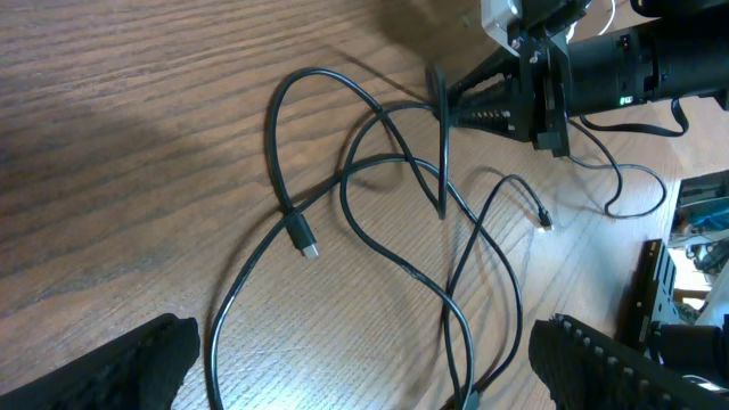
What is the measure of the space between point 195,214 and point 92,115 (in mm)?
68

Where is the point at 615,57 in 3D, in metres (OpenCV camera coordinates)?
(0.172, -0.102, 0.253)

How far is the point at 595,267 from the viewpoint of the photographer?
0.460 meters

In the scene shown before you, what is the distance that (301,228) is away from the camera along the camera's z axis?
0.751 ft

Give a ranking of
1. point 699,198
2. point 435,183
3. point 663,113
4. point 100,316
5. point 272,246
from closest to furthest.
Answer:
point 100,316, point 272,246, point 435,183, point 663,113, point 699,198

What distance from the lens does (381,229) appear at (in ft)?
0.895

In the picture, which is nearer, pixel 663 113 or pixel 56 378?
pixel 56 378

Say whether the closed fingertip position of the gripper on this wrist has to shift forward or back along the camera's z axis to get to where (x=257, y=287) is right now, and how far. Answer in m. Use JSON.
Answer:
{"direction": "forward", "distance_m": 0.115}

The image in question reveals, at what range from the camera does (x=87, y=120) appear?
18.0cm

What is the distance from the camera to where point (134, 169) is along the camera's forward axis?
18.7cm

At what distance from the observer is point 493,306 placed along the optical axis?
12.88 inches

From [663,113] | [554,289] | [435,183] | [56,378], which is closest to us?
[56,378]

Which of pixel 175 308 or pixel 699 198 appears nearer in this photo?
pixel 175 308

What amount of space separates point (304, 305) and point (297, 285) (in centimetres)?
1.3

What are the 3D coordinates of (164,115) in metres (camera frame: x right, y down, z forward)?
(-0.112, -0.049, 0.202)

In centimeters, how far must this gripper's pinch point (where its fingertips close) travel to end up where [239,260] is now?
13.3

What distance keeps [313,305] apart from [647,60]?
0.898ft

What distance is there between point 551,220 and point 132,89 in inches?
16.33

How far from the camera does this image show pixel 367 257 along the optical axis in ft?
0.851

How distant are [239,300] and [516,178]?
31.0cm

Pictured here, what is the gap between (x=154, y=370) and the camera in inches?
3.26

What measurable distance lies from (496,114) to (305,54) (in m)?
0.163

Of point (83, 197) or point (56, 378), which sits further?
point (83, 197)

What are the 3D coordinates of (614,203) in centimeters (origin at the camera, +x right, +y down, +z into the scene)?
(36.6, -0.3, 54.3)

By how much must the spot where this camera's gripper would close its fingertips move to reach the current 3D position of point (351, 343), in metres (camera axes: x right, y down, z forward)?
(-0.009, 0.055, 0.141)

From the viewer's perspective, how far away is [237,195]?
21.6 cm

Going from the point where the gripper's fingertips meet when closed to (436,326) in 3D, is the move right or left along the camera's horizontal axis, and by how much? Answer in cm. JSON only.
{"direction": "right", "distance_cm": 5.4}
